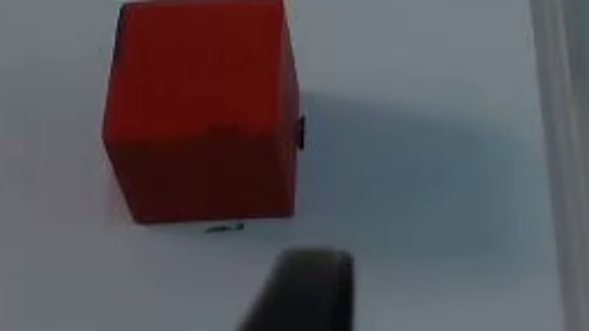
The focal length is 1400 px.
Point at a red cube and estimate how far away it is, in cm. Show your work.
Pixel: (205, 104)
Endpoints: (198, 1), (205, 221)
Apparent span = sqrt((205 - 198)**2 + (221 - 1)**2) = 220 px
Actual span ~ 6.7 cm
Distance from the camera = focal length * actual span / apparent span = 1400 * 6.7 / 220 = 42.6 cm
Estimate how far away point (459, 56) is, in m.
0.463
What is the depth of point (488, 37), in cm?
46.8
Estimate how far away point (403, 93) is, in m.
0.455
